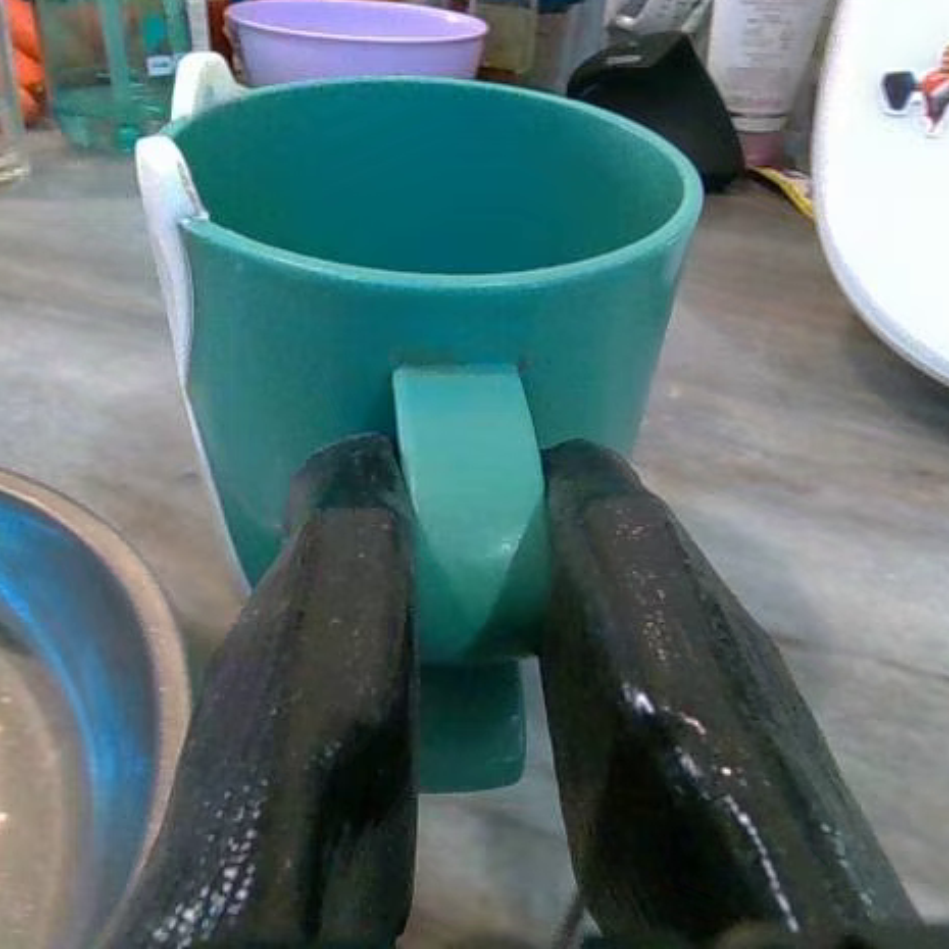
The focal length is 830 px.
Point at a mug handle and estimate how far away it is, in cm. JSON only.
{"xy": [468, 450], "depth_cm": 8.5}
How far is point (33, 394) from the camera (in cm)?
23.1
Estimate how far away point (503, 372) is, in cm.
9.6
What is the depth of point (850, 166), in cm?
23.5
